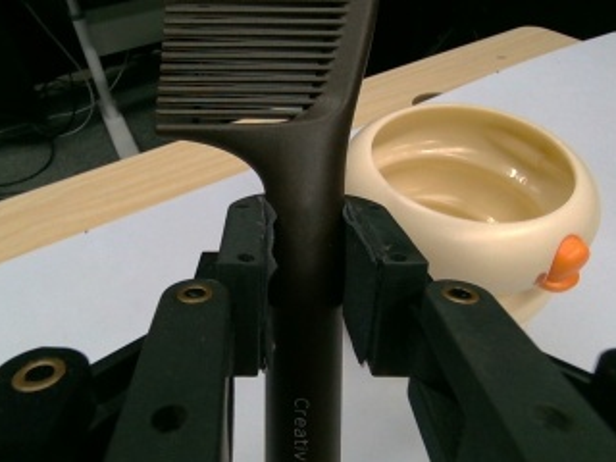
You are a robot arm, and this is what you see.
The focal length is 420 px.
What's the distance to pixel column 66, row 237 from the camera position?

300 millimeters

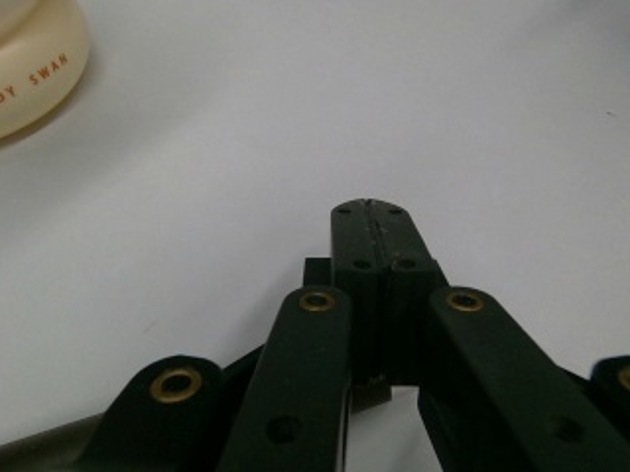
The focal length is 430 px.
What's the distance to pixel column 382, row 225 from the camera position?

94 millimeters

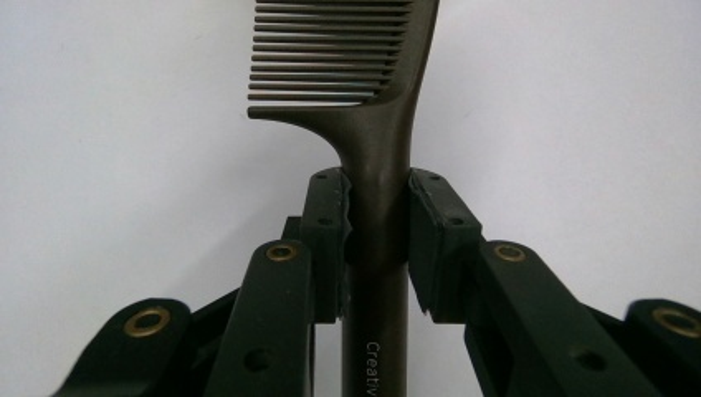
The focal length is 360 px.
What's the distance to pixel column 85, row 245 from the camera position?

152 millimeters

